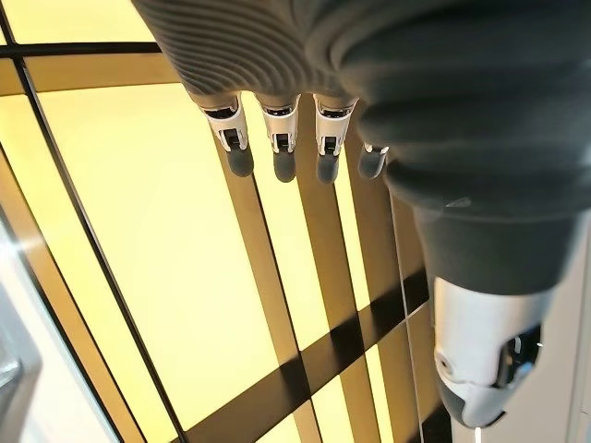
Find the distance between the surface at (507, 321) and the camera.
[A] 0.13 m
[B] 0.03 m
[C] 0.06 m
C

Need depth of the surface at (474, 408) from the camera.
[A] 0.08 m
[B] 0.19 m
[C] 0.12 m
[D] 0.30 m
A

What distance is the surface at (469, 234) from the camera at?
[A] 0.06 m
[B] 0.22 m
[C] 0.42 m
[D] 0.11 m
A

Tell me the distance from the camera to the surface at (407, 124).
[A] 0.47 m
[B] 0.23 m
[C] 0.12 m
[D] 0.06 m
D

